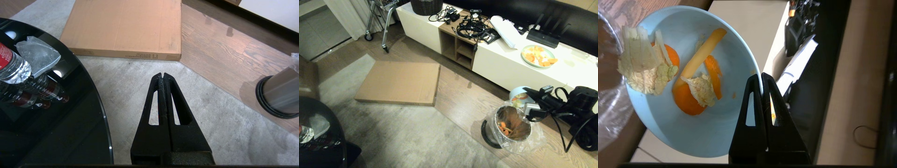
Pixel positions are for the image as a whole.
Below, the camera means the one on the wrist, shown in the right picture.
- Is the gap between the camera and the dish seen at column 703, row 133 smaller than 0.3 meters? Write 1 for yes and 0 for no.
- 1
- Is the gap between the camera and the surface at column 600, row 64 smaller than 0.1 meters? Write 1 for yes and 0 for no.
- 0
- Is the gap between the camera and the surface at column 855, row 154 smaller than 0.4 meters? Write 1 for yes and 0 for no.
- 0
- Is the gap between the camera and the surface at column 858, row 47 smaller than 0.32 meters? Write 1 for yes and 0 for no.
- 0
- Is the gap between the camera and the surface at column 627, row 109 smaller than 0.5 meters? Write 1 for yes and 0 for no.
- 1
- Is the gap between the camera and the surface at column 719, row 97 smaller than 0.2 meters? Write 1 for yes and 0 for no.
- 1
